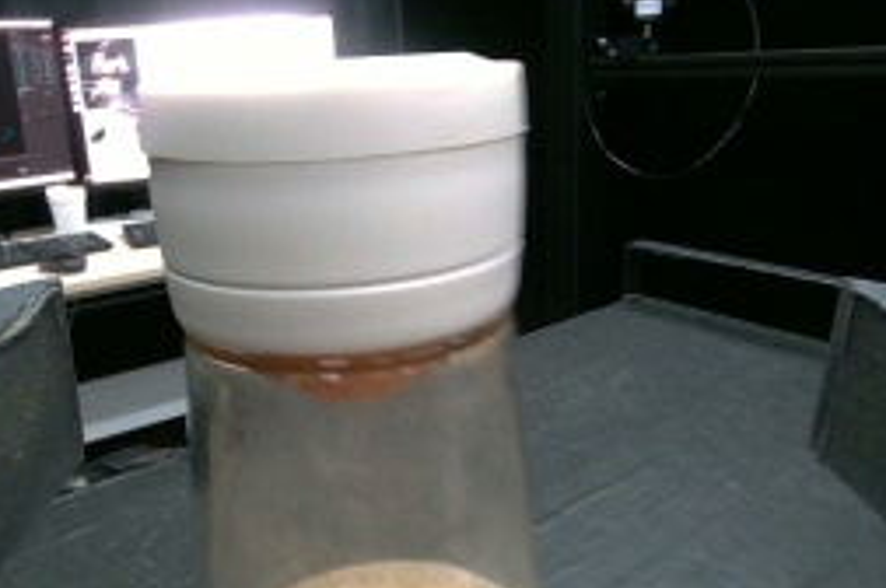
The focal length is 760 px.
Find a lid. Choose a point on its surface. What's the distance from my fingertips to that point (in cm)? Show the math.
Where the fingertips would meet: pixel (436, 307), depth ≈ 11.2 cm
Lid: pixel (344, 110), depth ≈ 8.7 cm
Ahead = object depth - fingertip depth = 8.7 - 11.2 = -2.5 cm
Right of the fingertips ≈ -1.3 cm
Down from the fingertips ≈ -2.4 cm
Distance = √(ahead² + right² + down²) = √((-2.5)² + (-1.3)² + (-2.4)²) = 3.7 cm
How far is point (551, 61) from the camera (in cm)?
139.1
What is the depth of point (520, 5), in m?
1.429
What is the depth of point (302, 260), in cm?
9.3
